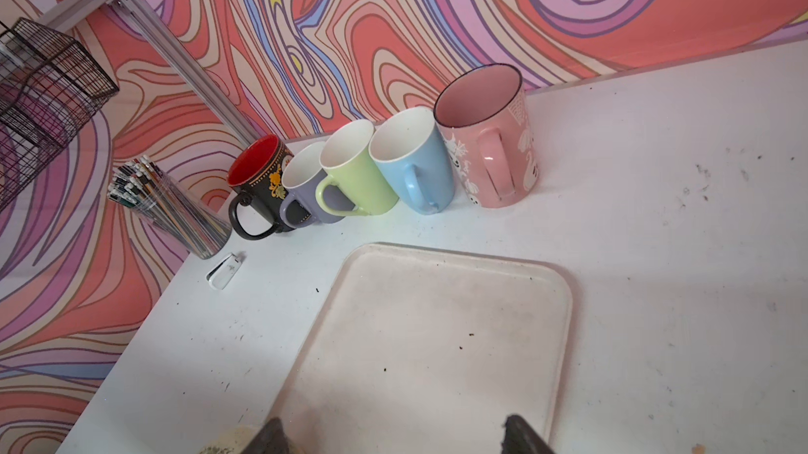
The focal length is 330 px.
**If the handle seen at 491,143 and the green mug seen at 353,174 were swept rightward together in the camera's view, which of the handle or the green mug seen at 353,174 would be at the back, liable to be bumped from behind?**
the green mug

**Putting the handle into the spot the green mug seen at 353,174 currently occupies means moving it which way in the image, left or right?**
left

